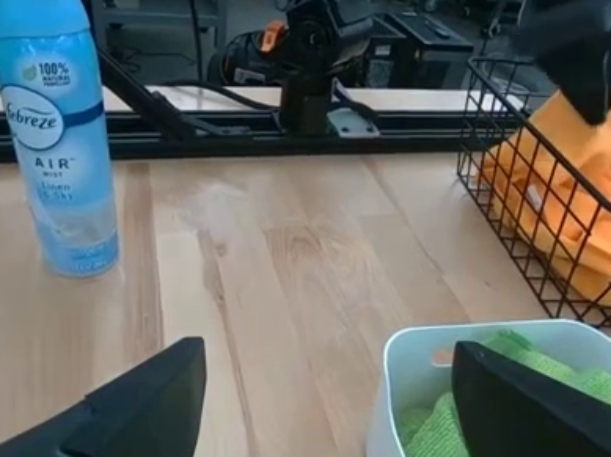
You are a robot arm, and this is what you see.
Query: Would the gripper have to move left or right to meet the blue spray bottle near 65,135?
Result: Left for the blue spray bottle near 65,135.
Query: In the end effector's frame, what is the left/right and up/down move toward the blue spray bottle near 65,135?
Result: Go 5.7 inches left and 0.9 inches up.
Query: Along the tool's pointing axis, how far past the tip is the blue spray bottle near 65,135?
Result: 8.7 inches in the pointing direction.
